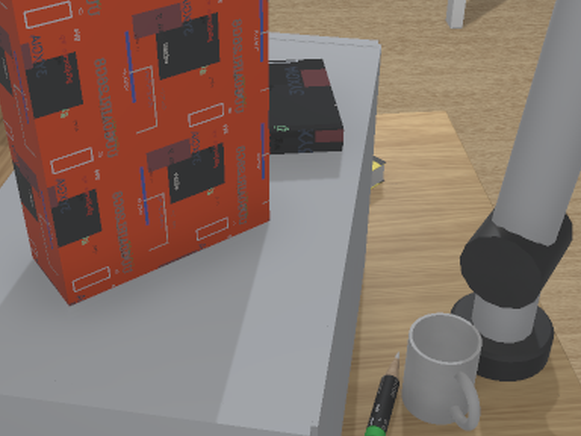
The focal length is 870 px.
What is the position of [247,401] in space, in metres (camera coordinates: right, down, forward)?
(-0.024, 0.101, 0.483)

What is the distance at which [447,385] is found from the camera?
0.784m

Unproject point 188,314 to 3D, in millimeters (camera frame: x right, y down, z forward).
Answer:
(-63, 59, 538)

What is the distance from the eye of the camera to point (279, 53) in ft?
2.695

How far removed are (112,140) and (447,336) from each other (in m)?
0.448

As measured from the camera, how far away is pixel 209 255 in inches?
22.96

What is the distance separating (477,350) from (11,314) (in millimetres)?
422

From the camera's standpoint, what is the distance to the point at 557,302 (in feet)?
6.793

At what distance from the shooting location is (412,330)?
80.2cm

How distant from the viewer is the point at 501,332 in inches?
33.28

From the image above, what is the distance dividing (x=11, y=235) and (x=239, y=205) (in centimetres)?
15.9

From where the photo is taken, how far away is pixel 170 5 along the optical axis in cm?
47.5

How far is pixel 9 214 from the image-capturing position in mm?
617
